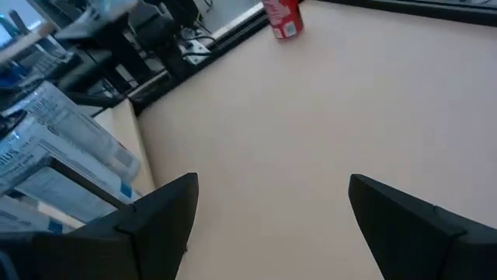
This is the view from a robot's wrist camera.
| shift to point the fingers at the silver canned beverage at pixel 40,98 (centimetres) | left 23 / up 1 |
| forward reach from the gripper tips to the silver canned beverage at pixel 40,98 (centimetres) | 16 |
